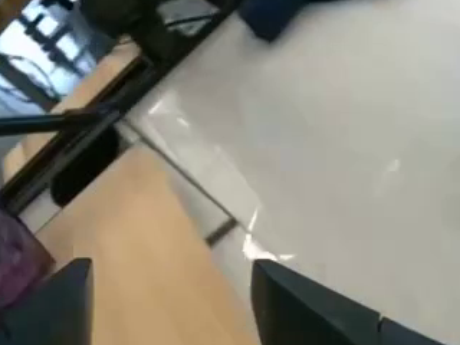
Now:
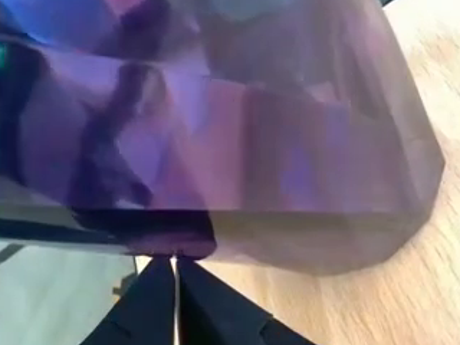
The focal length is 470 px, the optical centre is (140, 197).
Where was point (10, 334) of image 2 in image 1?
out of view
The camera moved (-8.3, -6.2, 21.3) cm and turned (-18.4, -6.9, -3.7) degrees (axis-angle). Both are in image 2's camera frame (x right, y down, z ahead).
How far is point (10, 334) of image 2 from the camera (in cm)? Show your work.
Same point in image 1: out of view, so can't triangulate
Depth by eye ≈ 200.7 cm
